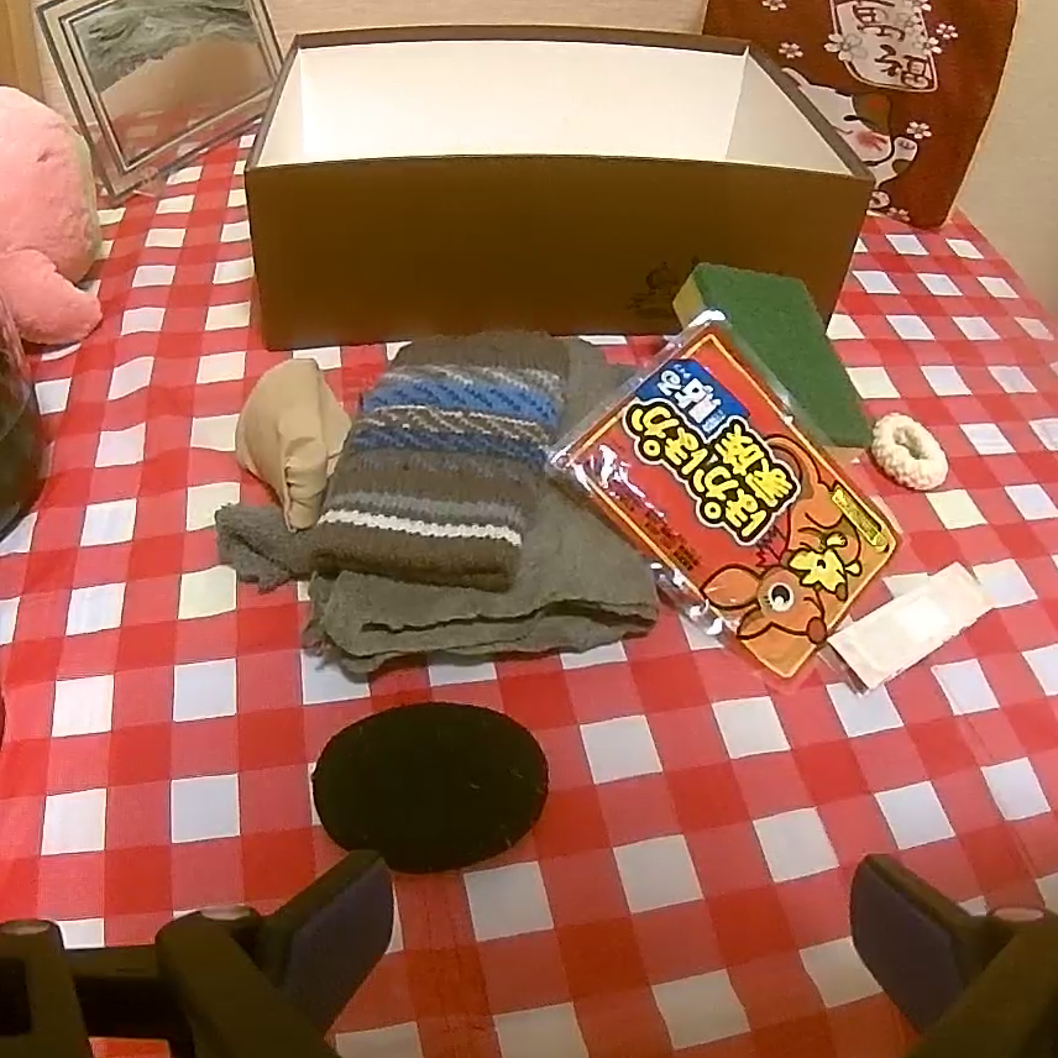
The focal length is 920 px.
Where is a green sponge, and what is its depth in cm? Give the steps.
Position in the image: (775, 347)
Edges: (698, 264), (860, 406)
Size in the image = sqrt((860 - 698)^2 + (406 - 264)^2) = 215 px
True size: about 11.1 cm
Distance = focal length * true size / size in the image = 920 * 11.1 / 215 = 47.5 cm
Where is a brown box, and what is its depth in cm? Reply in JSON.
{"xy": [559, 218], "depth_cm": 45.3}
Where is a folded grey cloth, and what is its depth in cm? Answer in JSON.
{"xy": [516, 588], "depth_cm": 36.9}
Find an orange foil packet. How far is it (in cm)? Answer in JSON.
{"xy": [732, 502], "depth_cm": 40.1}
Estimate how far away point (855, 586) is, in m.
0.418
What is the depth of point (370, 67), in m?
0.559
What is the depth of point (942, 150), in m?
0.609
